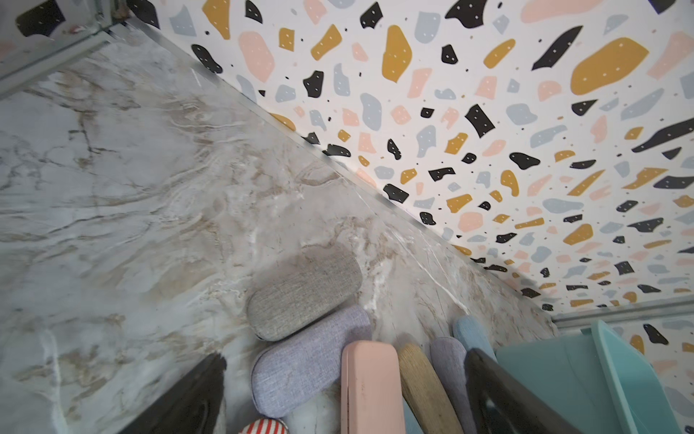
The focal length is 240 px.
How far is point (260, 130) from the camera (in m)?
0.385
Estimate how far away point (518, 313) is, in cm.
59.6
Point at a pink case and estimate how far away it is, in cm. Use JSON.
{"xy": [372, 392], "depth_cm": 25.5}
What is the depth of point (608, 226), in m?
0.453
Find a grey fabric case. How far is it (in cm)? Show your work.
Pixel: (297, 366)
Endpoints: (253, 397), (370, 320)
Apparent span = sqrt((370 - 253)^2 + (397 - 320)^2) = 140 px
Actual span ≈ 15.3 cm
Depth = focal length * actual span / apparent span = 240 * 15.3 / 140 = 26.2 cm
